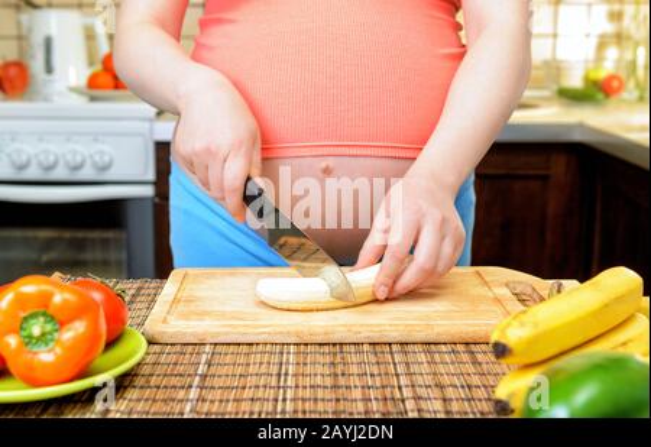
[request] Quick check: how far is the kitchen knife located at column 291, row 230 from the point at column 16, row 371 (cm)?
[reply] about 36.0 centimetres
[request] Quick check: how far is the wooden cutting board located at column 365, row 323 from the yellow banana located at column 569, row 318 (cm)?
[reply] about 28.8 centimetres
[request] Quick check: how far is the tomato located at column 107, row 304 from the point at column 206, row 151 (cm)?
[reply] about 21.7 centimetres
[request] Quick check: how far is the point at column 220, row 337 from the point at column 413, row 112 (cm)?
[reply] about 38.7 centimetres
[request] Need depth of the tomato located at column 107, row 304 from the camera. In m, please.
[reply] about 1.371 metres
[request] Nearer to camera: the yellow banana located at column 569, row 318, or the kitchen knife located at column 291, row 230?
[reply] the yellow banana
